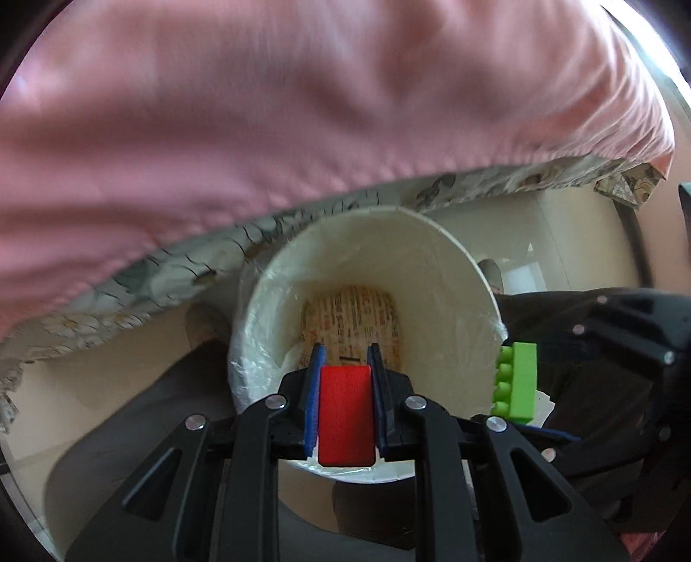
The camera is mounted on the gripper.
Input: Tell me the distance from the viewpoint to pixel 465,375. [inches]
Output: 10.3 inches
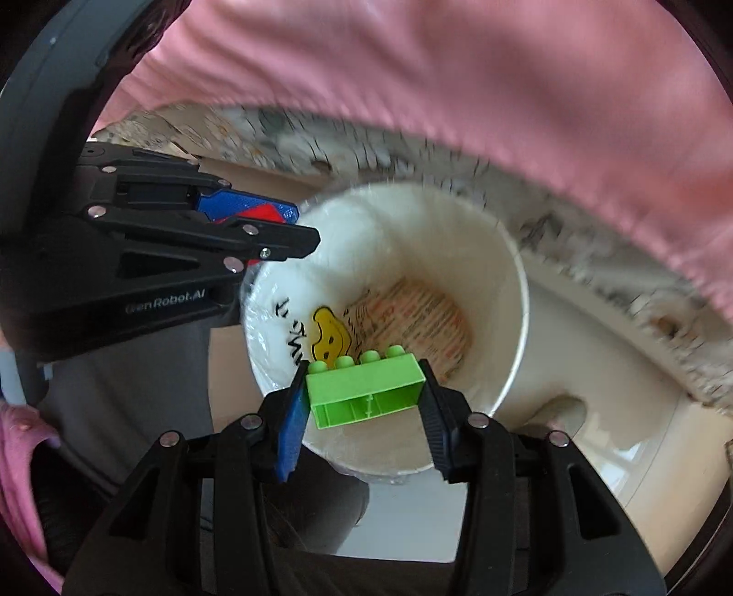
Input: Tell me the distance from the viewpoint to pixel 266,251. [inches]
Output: 4.3 inches
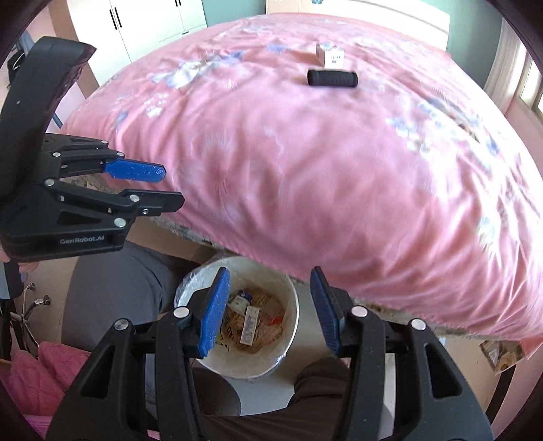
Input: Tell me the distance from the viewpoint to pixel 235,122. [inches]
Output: 9.1 inches
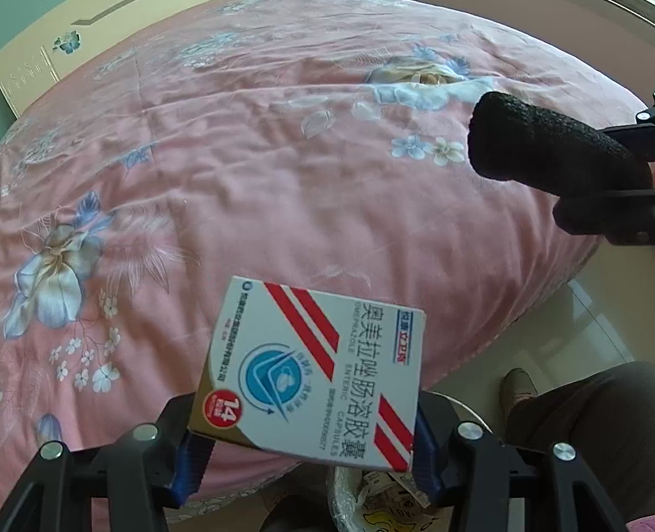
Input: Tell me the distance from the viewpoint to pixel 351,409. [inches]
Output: 2.9 inches
